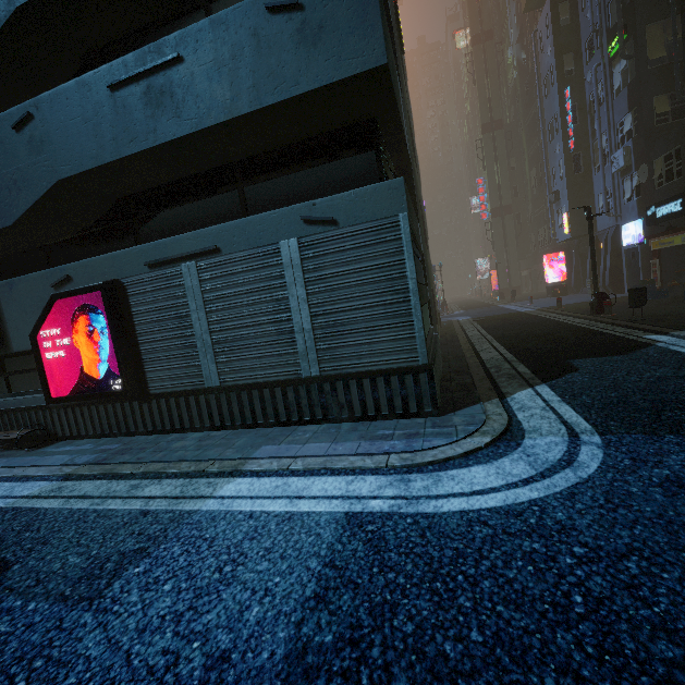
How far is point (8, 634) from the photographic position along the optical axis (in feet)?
8.06

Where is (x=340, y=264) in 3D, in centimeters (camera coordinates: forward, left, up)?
(526, 3, 118)

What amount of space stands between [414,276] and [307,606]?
4.02 metres

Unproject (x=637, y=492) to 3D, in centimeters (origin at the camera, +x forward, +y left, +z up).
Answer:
(285, -243, -124)

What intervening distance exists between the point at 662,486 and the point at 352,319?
3833 mm

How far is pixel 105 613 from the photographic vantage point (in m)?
2.50

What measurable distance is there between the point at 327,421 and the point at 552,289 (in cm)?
2688

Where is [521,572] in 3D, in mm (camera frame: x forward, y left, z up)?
(2265, -1166, -1500)

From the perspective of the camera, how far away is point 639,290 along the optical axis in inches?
413

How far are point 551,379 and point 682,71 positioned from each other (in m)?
20.2

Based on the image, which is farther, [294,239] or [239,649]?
[294,239]

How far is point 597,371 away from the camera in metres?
6.29

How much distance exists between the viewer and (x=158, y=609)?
2.46 meters

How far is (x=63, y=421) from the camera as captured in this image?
24.0ft

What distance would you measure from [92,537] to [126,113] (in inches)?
254

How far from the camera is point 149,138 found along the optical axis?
19.3ft

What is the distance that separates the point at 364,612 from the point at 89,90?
8.51 metres

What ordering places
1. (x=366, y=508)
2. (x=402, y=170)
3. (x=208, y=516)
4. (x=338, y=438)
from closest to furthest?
(x=366, y=508) < (x=208, y=516) < (x=338, y=438) < (x=402, y=170)

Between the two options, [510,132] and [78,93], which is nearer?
[78,93]

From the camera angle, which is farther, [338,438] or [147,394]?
[147,394]

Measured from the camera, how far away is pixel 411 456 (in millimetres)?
4099

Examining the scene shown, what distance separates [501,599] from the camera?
2094 millimetres

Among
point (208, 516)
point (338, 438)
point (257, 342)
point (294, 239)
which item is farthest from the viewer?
point (257, 342)
